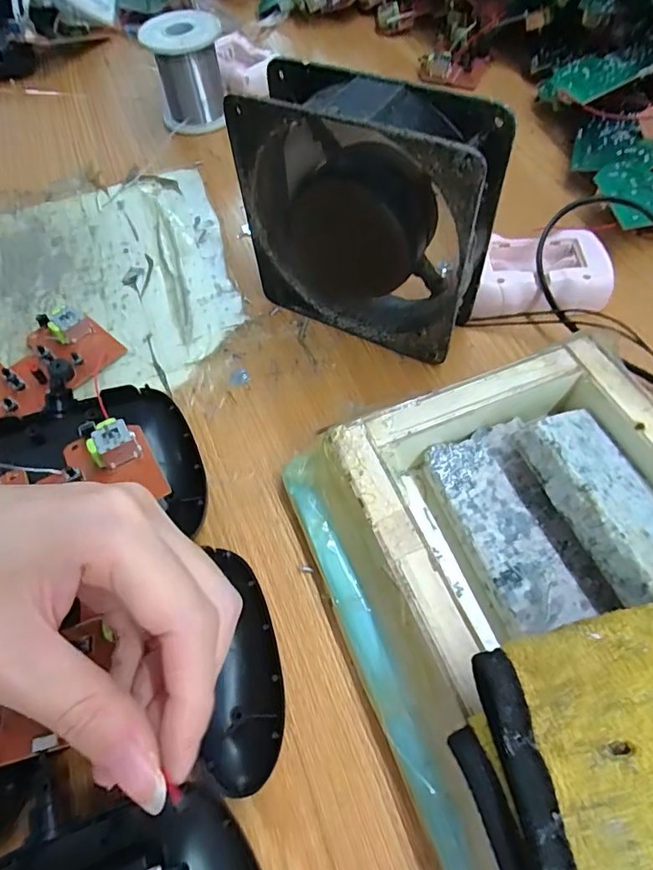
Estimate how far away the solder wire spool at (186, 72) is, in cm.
40.9
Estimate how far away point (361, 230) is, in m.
0.24
